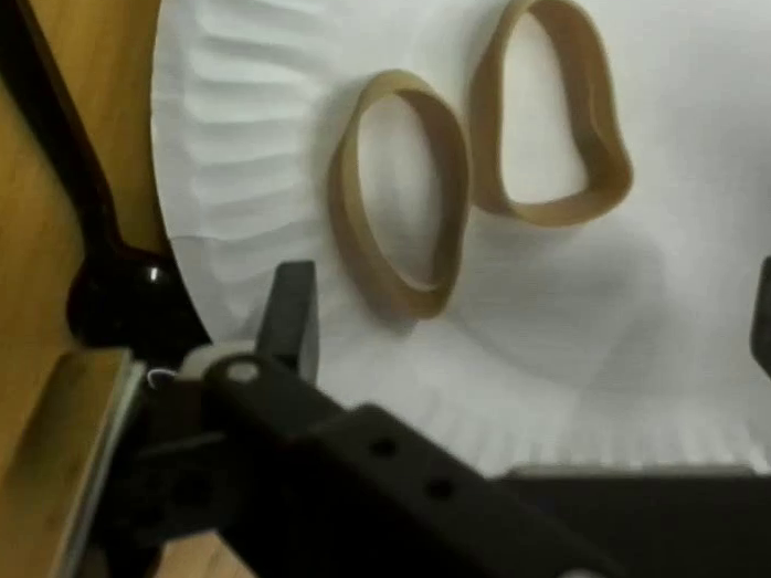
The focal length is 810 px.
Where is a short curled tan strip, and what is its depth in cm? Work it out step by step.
Location: (564, 20)
Edges: (470, 113), (614, 105)
Apparent size = sqrt((614 - 470)**2 + (113 - 105)**2) = 144 px
Physical size ~ 3.2 cm
Depth = focal length * physical size / apparent size = 810 * 3.2 / 144 = 18.0 cm
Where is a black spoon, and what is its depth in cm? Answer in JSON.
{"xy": [127, 302], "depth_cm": 18.6}
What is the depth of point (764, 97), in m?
0.180
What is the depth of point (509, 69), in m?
0.176
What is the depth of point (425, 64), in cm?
17.5
